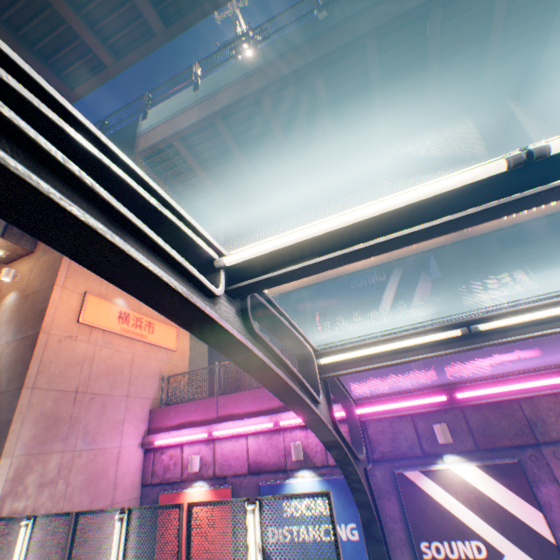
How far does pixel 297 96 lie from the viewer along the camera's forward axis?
959 centimetres

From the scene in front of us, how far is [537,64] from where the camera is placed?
9.34 m

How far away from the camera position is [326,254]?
2.32 metres

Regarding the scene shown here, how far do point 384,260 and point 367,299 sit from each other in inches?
580

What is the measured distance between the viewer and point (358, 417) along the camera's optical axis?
22.6ft

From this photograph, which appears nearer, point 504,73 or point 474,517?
point 474,517

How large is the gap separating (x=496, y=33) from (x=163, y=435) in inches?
648

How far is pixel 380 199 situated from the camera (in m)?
11.9

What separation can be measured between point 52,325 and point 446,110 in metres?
14.8

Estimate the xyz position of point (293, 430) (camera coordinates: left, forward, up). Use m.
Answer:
(-0.40, 8.22, -4.43)

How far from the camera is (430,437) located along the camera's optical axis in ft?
22.8

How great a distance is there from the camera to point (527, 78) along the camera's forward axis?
9398 millimetres

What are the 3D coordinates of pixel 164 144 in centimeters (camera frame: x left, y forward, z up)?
(420, 1021, 493)

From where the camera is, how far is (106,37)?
25.3 feet

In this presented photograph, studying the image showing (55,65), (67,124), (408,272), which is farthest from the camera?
(408,272)

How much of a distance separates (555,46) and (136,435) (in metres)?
18.6

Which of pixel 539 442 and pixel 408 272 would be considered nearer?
pixel 539 442

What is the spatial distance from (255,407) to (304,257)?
793cm

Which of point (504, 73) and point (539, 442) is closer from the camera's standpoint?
point (539, 442)

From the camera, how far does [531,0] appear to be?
26.5 ft

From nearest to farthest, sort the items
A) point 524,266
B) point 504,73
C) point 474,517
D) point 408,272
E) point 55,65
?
point 474,517 → point 55,65 → point 504,73 → point 524,266 → point 408,272

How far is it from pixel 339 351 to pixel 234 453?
6113 mm

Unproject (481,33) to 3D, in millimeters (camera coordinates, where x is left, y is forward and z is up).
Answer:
(-6156, 8547, 7519)
